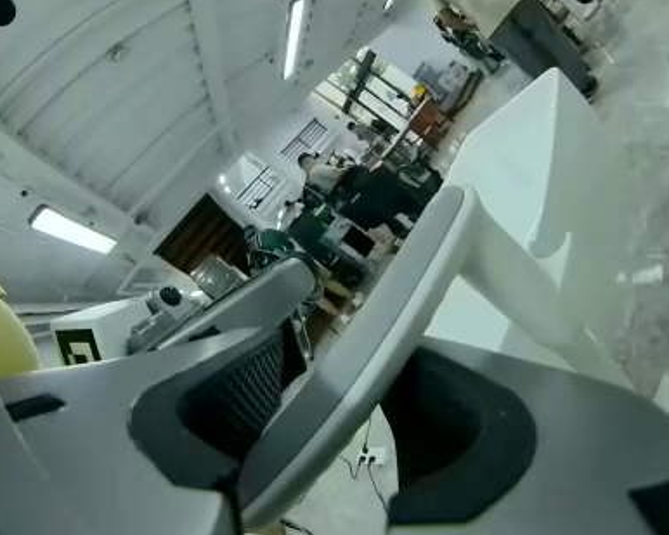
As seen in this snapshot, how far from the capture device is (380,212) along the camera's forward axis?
176.1 cm

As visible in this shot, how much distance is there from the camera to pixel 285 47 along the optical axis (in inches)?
92.69

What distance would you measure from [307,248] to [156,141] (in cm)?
249.9

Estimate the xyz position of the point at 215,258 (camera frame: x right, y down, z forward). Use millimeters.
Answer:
(-1720, -78, 3645)

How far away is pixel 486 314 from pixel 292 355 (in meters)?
0.538

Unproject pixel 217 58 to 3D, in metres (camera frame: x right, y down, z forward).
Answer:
(-1.101, -1.872, 1.775)

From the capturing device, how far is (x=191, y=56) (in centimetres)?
171.1

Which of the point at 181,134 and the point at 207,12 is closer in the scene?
the point at 207,12

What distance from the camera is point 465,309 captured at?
25.82 inches

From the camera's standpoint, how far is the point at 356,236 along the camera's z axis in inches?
139.26

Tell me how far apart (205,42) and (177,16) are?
1.187 ft

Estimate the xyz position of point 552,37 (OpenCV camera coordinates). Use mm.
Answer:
(1407, -1331, 941)

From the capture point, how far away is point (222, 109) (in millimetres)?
2572

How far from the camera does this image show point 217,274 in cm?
361.1

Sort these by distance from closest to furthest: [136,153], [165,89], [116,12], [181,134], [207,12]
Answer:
[116,12], [207,12], [165,89], [136,153], [181,134]

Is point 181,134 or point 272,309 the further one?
point 181,134

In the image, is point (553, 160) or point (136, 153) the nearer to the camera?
point (553, 160)

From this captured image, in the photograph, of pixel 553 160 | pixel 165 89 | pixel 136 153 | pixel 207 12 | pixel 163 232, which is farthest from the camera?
pixel 163 232

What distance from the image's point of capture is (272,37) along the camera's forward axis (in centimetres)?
236.5

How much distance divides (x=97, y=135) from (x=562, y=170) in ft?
9.602

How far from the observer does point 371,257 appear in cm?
354.1

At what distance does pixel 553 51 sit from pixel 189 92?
10.504ft

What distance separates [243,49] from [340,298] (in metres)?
3.416
